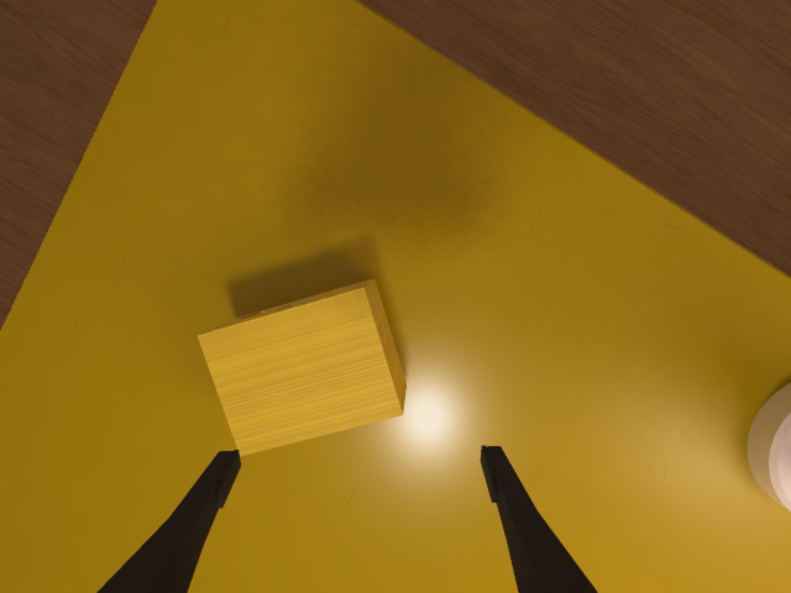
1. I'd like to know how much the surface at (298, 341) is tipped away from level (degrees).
0 degrees
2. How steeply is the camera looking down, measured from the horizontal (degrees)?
81 degrees
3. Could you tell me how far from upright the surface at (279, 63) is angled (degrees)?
90 degrees
